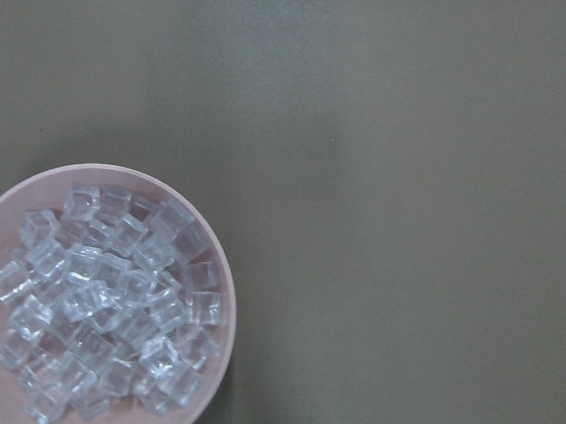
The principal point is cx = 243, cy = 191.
In the camera's frame, with x right, y down, z forward, what is the (x, y, z) position of the ice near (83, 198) in cm?
(-12.1, 0.5, 35.6)
